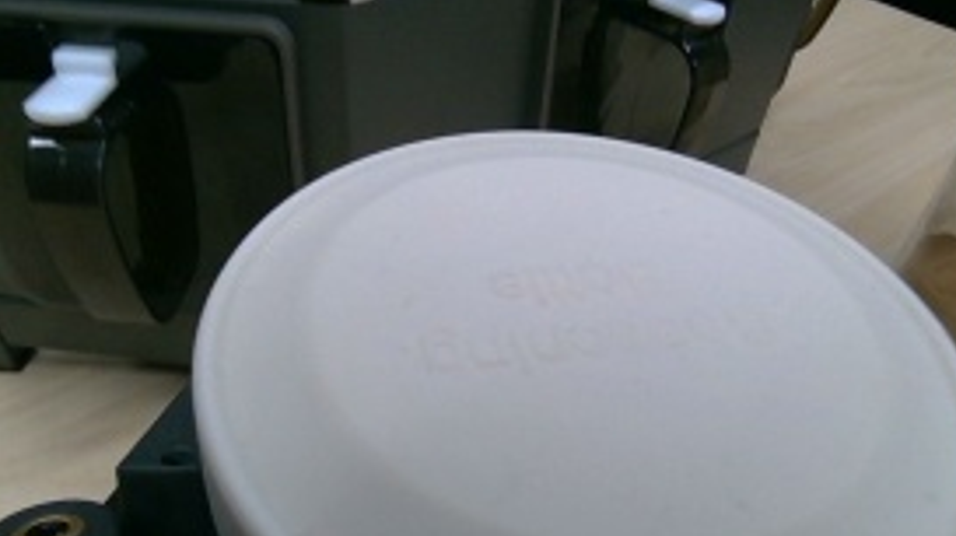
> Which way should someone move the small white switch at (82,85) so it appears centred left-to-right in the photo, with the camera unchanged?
Right.
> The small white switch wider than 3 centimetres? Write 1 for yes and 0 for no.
0
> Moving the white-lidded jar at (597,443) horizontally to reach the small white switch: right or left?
Left.
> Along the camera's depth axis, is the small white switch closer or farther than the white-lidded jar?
Farther.
